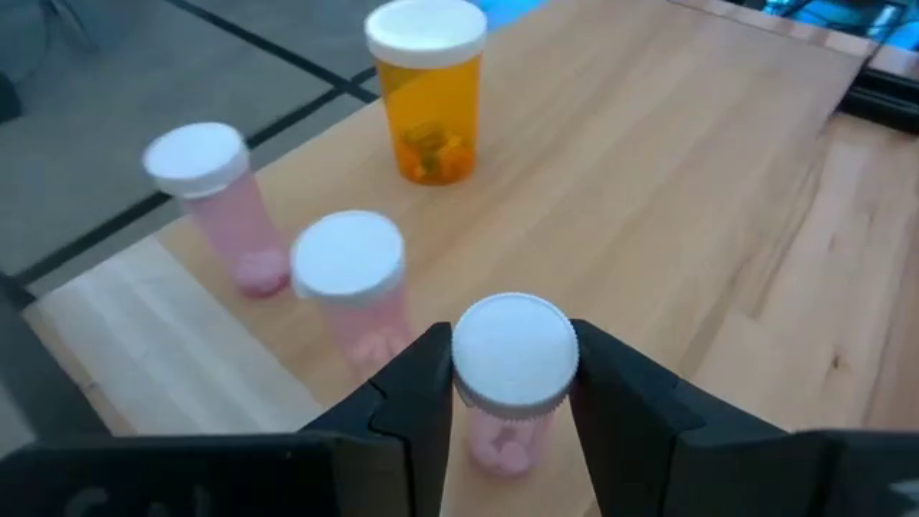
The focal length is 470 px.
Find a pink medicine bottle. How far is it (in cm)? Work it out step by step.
Location: (514, 338)
Edges: (457, 384), (569, 384)
Size in the image = 569 - 457 = 112 px
True size ~ 2.2 cm
Depth = focal length * true size / size in the image = 470 * 2.2 / 112 = 9.2 cm
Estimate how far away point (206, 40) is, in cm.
233.0
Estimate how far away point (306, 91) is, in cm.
205.2
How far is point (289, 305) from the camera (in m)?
0.176
